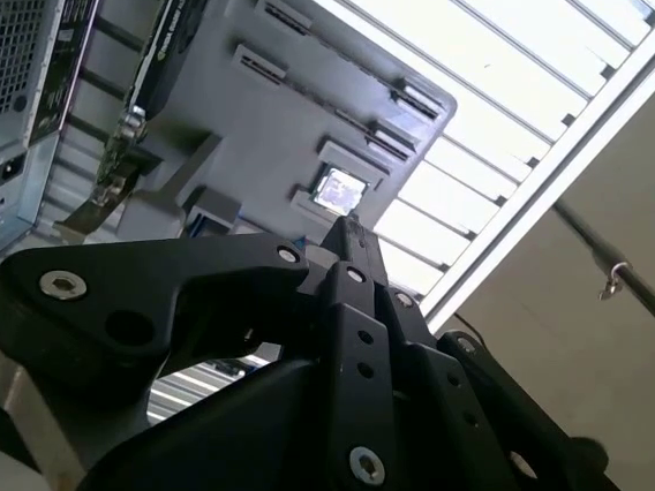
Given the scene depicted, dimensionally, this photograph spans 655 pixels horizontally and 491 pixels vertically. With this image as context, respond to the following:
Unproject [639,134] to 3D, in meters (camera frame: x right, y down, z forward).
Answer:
(0.807, -0.288, 1.159)

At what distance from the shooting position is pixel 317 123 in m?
0.35

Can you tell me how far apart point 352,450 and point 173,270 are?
47 mm

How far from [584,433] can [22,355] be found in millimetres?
2124

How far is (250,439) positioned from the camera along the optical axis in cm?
6.6

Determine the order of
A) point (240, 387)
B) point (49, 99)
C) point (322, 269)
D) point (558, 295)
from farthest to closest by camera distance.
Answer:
point (558, 295) > point (49, 99) > point (322, 269) > point (240, 387)

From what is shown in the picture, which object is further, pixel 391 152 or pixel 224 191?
pixel 224 191

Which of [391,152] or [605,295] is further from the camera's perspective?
[605,295]

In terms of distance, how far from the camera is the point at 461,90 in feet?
1.12

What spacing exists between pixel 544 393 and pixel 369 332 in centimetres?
182.6

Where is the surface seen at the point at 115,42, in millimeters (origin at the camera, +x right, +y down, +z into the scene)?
(-153, -147, 333)

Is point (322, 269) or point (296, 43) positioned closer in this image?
point (322, 269)

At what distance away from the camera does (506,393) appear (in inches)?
3.90

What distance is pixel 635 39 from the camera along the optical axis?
321mm

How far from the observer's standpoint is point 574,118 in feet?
1.15

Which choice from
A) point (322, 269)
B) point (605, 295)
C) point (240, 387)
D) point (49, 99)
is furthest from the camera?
point (605, 295)

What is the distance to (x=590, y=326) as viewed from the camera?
149.2cm

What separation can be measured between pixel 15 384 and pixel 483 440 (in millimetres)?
75

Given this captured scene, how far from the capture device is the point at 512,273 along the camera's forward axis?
1397 mm

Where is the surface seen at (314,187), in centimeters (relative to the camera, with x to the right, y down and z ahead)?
(-1.1, -4.7, 37.5)

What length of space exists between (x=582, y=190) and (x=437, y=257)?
103.8 centimetres

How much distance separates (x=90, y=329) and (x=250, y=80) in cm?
30.1

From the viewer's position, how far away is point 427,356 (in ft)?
0.31
